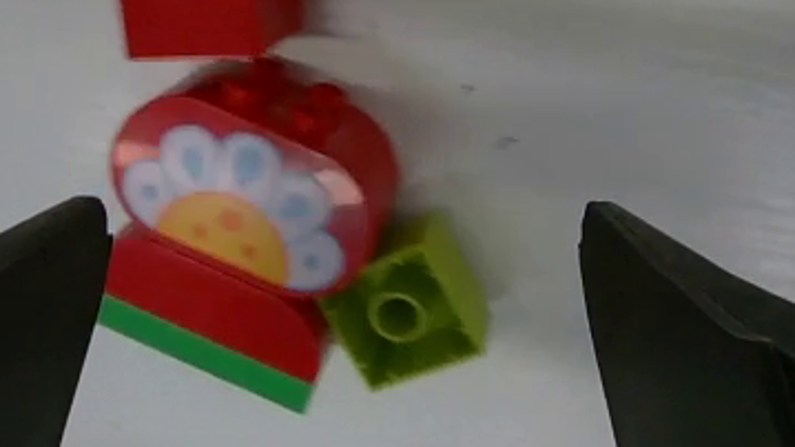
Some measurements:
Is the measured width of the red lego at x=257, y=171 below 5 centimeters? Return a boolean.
false
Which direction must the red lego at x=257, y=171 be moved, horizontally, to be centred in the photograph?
right
